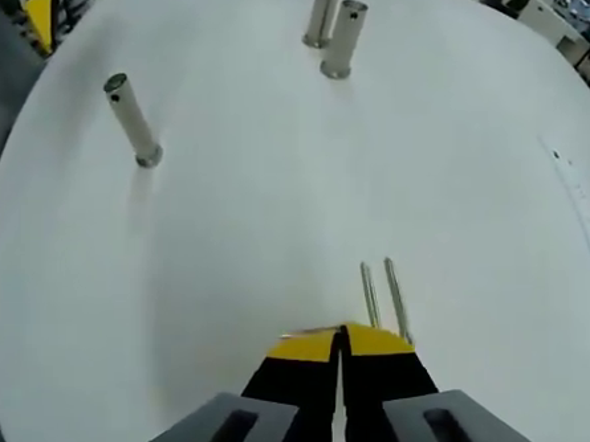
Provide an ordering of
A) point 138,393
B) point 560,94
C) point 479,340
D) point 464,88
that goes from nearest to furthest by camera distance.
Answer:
point 138,393, point 479,340, point 464,88, point 560,94

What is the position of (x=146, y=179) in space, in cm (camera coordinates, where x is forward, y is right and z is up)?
(15.4, -9.1, 2.4)

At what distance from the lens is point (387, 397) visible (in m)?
0.06

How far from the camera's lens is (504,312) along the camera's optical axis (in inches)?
5.52

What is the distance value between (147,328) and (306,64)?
0.724 ft

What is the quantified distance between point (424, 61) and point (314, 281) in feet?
0.82

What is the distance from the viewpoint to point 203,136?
0.17 metres

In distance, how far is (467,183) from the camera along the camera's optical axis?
17.8 cm

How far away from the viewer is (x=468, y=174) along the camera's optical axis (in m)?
0.18

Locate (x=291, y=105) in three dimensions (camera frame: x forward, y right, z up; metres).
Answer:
(0.187, -0.004, 0.081)

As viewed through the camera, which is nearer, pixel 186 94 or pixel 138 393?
pixel 138 393

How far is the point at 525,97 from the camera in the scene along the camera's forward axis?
0.25m

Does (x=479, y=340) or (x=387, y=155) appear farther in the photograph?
(x=387, y=155)

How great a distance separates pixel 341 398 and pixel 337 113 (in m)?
0.18

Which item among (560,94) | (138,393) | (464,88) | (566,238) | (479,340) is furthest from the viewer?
(560,94)

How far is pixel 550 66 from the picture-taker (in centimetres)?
34.9

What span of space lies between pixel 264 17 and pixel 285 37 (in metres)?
0.05

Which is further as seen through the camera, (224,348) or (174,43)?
(174,43)

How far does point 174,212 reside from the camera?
148 millimetres

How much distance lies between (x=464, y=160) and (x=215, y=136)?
7.22 inches

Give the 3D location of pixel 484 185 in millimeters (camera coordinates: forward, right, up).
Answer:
(179, 144, 26)

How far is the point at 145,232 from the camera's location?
0.464ft
